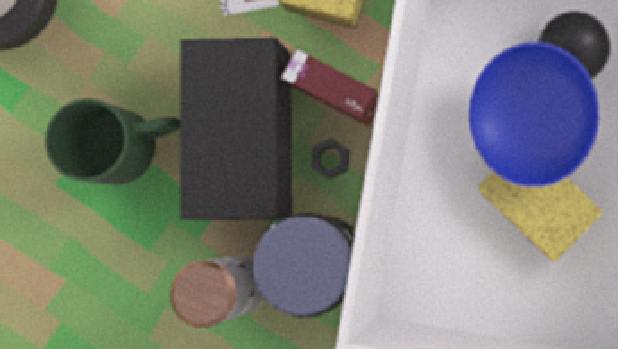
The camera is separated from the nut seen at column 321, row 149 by 950 millimetres.
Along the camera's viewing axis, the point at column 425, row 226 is 945 millimetres out.
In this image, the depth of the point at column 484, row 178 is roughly 939 millimetres.
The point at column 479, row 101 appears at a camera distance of 897 millimetres.
